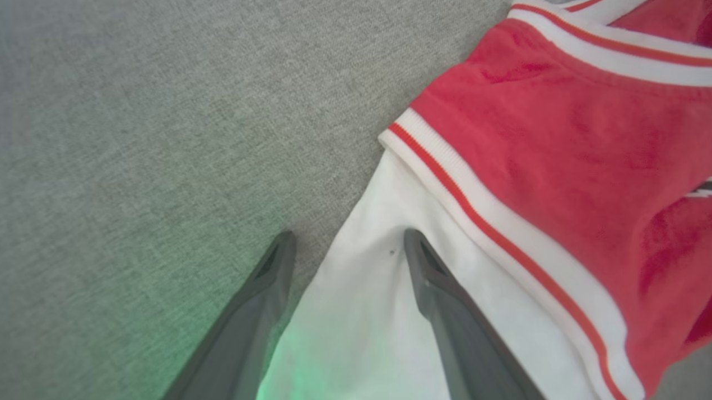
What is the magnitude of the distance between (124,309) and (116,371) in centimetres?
2.2

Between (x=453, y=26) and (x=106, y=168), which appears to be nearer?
(x=106, y=168)

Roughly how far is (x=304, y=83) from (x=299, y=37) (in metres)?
0.02

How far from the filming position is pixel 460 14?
13.0 centimetres

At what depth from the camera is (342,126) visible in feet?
0.37

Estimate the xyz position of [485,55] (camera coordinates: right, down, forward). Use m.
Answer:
(0.059, -0.066, 0.122)

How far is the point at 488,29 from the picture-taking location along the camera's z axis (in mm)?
132

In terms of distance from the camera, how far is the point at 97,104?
0.10 metres

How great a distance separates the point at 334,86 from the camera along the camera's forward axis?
4.46 inches

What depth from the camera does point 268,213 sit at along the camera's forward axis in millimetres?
104

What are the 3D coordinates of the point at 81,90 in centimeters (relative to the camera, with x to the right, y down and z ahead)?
(-10.1, -4.0, 9.5)

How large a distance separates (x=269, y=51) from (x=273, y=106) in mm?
24

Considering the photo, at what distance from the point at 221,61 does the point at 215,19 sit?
1.9 centimetres

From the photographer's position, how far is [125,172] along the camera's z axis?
0.314 ft

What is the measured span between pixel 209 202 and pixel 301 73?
6.2 centimetres

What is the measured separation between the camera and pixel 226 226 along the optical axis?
0.10 metres

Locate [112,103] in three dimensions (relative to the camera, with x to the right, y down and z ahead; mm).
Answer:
(-89, -35, 96)

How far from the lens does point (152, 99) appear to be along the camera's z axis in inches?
3.90

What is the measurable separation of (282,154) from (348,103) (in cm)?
3.5
